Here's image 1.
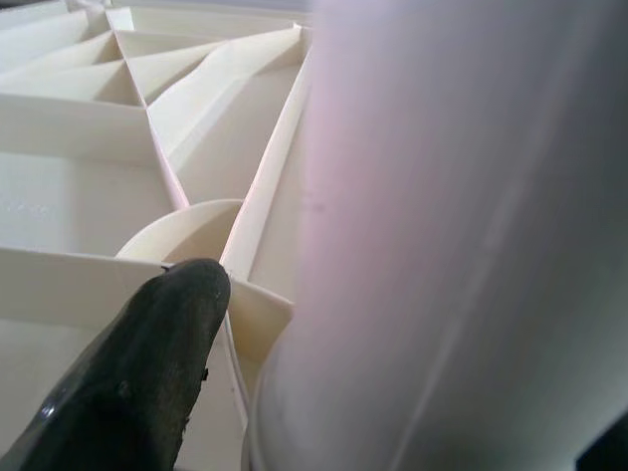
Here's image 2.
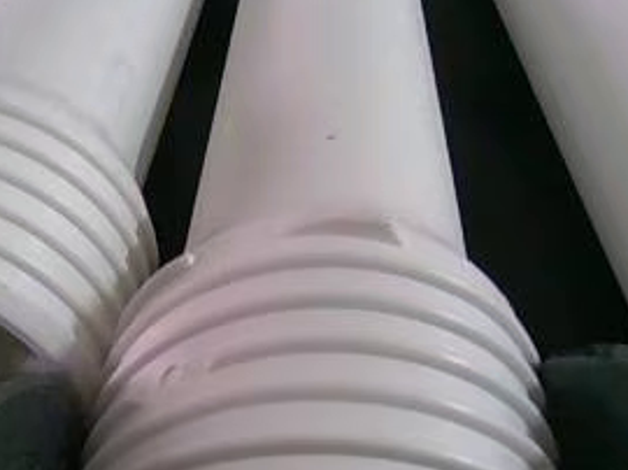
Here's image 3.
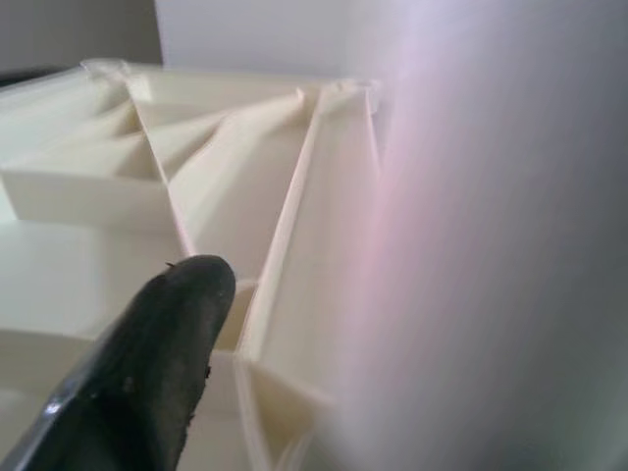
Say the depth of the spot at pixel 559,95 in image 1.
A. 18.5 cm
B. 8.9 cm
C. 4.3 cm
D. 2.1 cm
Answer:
B
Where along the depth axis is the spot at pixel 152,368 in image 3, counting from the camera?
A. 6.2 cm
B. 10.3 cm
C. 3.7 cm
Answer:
A
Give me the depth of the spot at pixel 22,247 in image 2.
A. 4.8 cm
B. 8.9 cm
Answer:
B
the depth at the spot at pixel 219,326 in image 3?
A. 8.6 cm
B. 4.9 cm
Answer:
A
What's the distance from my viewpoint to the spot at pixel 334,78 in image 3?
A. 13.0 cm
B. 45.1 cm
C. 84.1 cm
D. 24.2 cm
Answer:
B
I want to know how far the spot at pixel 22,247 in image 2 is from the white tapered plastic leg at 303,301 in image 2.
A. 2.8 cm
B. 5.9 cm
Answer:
A
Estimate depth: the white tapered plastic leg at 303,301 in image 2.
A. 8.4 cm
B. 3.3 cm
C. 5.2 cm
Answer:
A
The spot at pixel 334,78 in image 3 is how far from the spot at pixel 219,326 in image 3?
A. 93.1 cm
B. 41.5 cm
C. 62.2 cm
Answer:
B
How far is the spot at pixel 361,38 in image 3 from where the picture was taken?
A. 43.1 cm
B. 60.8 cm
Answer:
A
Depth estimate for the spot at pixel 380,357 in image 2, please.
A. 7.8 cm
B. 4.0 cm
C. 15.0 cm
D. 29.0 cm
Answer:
A
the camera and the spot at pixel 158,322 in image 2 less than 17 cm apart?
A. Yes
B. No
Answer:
A
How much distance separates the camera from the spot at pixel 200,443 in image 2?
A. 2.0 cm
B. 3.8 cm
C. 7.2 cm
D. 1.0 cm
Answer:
C
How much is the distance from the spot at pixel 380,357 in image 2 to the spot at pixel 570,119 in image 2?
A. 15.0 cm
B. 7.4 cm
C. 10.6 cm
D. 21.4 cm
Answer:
B
